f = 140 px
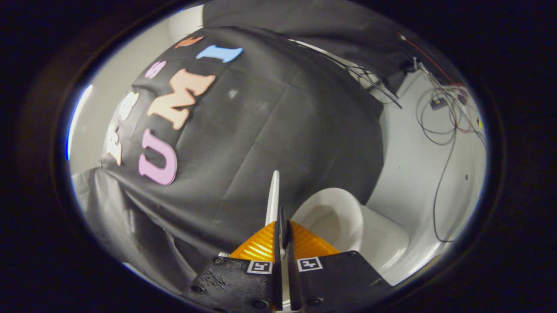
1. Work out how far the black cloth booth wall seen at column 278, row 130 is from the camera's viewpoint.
about 56.8cm
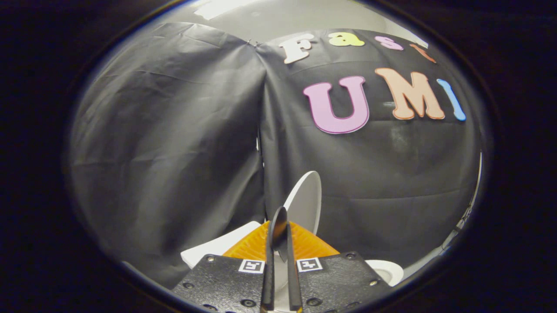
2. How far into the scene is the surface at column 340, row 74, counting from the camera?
about 51.8cm
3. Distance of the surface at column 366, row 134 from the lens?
about 48.2cm
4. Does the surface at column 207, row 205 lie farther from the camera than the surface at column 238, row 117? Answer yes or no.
no
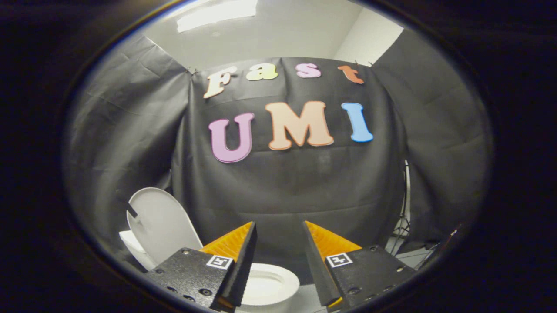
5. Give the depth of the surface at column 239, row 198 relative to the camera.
about 64.6cm
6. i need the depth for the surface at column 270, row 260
about 56.4cm
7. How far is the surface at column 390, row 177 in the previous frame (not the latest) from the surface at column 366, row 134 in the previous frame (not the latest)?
about 22.2cm
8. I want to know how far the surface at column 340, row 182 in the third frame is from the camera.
about 66.9cm
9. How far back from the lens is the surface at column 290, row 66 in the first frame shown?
about 55.0cm
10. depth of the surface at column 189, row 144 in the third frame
about 72.1cm
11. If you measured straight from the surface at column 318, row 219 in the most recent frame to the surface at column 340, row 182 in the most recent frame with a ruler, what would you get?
about 24.4cm
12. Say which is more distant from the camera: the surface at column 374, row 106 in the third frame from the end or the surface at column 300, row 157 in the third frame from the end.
the surface at column 374, row 106 in the third frame from the end
